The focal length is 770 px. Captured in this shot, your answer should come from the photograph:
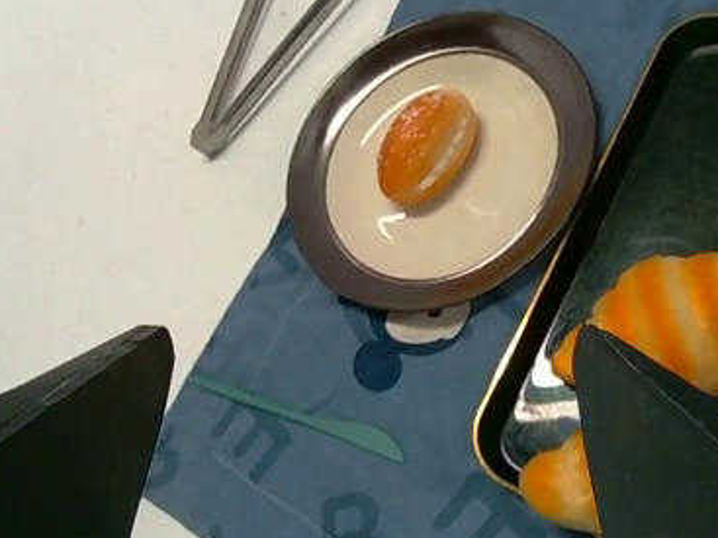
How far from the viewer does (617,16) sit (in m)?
0.509

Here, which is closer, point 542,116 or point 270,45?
point 542,116

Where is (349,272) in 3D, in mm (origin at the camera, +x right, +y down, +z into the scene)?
(-6, 3, 521)

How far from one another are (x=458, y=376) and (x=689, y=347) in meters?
0.146

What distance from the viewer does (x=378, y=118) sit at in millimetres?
565

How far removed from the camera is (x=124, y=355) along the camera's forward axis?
0.127 meters

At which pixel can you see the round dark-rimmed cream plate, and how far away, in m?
[511,198], 0.493 m

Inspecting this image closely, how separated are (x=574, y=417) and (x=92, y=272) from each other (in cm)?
43.8

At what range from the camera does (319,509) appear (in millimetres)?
494

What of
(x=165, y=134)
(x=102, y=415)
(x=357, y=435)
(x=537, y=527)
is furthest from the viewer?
(x=165, y=134)

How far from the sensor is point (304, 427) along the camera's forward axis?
521 mm

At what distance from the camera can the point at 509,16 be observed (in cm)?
52.3

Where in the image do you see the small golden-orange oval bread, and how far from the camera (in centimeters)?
(427, 145), 49.7 centimeters

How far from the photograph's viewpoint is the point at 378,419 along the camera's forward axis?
1.624ft

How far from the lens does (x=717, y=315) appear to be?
37.5cm

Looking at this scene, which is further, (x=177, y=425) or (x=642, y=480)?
(x=177, y=425)

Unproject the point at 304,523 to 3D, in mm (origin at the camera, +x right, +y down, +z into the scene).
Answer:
(-35, 163, 497)

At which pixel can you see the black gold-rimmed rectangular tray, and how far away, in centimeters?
(687,159), 45.5 centimeters

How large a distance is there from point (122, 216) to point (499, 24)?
367 mm

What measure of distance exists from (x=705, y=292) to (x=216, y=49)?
1.623 ft
